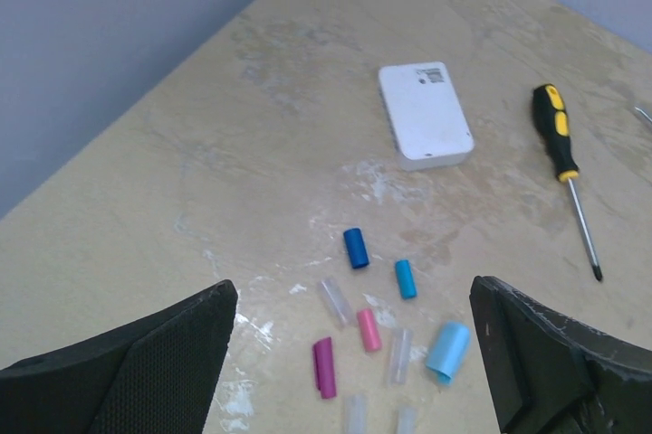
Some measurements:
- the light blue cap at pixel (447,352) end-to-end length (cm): 4
